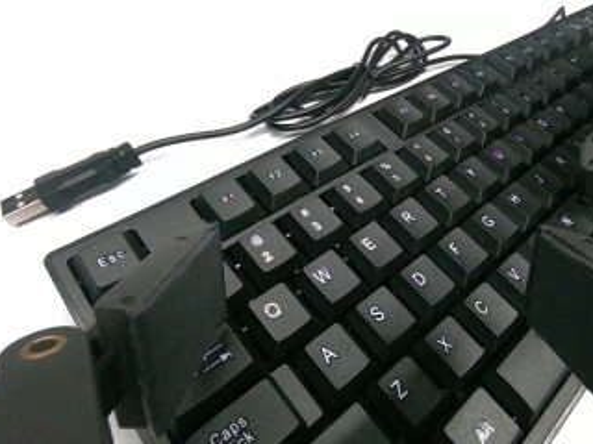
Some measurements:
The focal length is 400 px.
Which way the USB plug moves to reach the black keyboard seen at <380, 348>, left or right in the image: right.
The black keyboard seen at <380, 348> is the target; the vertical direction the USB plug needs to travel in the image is down.
